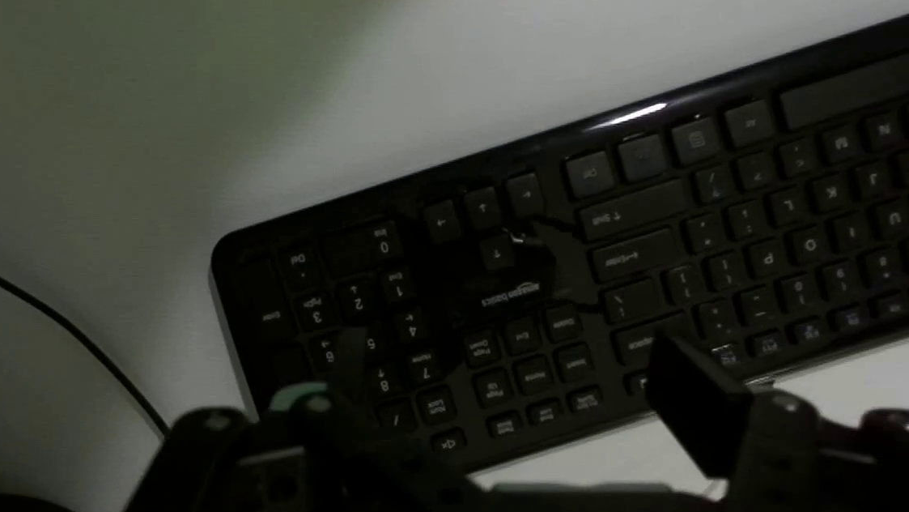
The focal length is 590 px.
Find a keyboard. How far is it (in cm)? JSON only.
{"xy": [694, 215], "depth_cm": 26.0}
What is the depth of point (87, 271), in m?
0.27
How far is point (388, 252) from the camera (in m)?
0.26
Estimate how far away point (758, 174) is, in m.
0.26
